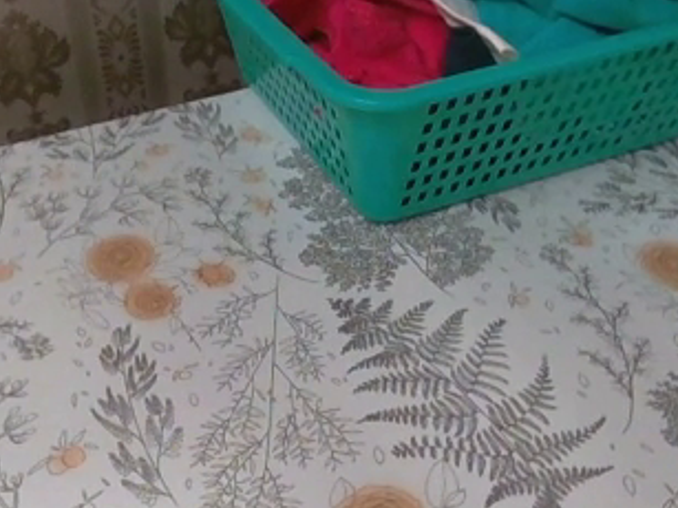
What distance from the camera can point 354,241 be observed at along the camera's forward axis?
1.618 feet

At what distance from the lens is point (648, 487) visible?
0.376 meters

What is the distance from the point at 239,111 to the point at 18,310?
0.226 metres

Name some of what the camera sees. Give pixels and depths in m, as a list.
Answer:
- flowered tablecloth [199, 398]: 0.400 m
- basket [533, 89]: 0.455 m

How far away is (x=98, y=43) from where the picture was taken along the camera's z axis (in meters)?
0.627

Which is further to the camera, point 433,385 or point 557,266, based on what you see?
point 557,266

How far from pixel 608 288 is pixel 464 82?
0.138 meters

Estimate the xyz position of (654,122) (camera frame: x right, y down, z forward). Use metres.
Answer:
(0.190, -0.079, 0.548)

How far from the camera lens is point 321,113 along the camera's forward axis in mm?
473

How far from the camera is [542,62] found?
17.29 inches

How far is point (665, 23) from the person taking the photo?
0.475 m

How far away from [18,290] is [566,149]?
1.059 feet

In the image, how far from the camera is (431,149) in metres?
0.457

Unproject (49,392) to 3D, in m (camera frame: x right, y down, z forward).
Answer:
(-0.138, 0.066, 0.398)

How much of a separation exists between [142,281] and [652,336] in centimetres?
26.4

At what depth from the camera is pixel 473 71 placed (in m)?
0.429

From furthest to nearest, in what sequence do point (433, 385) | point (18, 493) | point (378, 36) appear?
point (378, 36)
point (433, 385)
point (18, 493)
